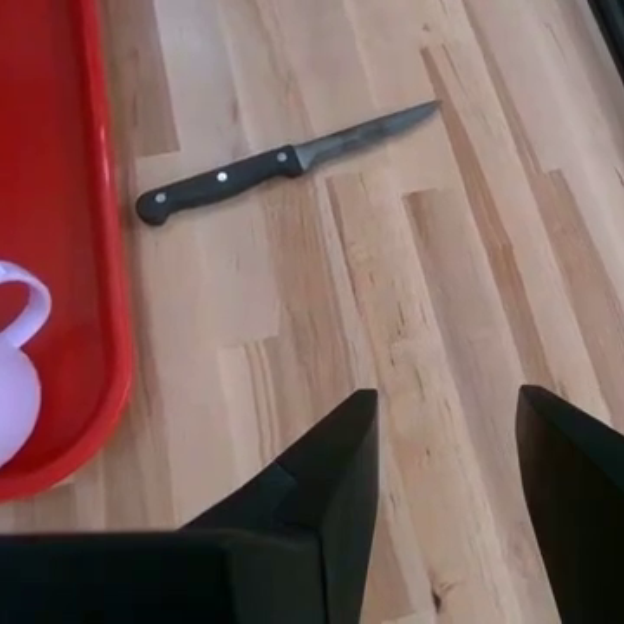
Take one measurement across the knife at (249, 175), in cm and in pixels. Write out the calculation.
Real span ~ 20.5 cm
Endpoints: (137, 213), (433, 113)
Span in the image = sqrt((433 - 137)**2 + (213 - 113)**2) = 312 px
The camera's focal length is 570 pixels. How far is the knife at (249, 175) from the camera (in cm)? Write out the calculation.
Distance = focal length * real span / span in the image = 570 * 20.5 / 312 = 37.5 cm
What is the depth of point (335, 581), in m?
0.066
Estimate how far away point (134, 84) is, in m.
0.380
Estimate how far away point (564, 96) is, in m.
0.405
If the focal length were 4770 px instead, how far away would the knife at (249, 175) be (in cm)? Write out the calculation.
Distance = focal length * real span / span in the image = 4770 * 20.5 / 312 = 313.4 cm
